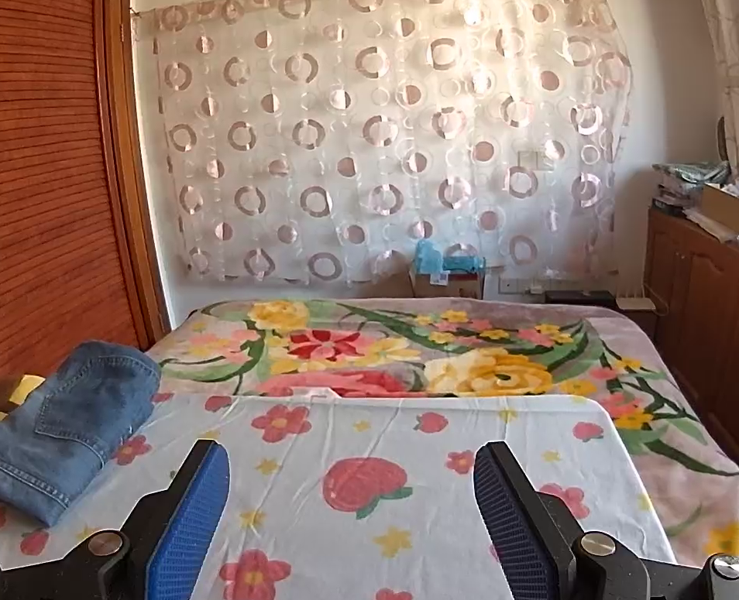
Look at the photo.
Could you figure out which of pixel (333,385) and pixel (415,69) is farther away? Reply in plain English.
Looking at pixel (333,385) and pixel (415,69), the one further back is pixel (415,69).
At which pixel can you see a floral blanket, and how far away, in mm?
(394,350), 1248 mm
Point to the pants.
(69,434)
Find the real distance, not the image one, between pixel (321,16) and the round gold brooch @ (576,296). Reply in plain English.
I can't spot any round gold brooch.
